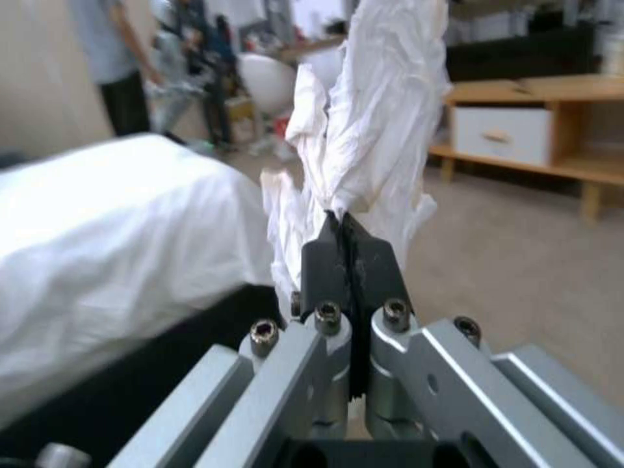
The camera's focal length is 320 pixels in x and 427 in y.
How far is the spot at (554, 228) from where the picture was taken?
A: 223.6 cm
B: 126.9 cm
B
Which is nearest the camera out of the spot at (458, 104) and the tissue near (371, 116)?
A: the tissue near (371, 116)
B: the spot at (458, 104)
A
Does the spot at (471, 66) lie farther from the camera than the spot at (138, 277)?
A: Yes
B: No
A
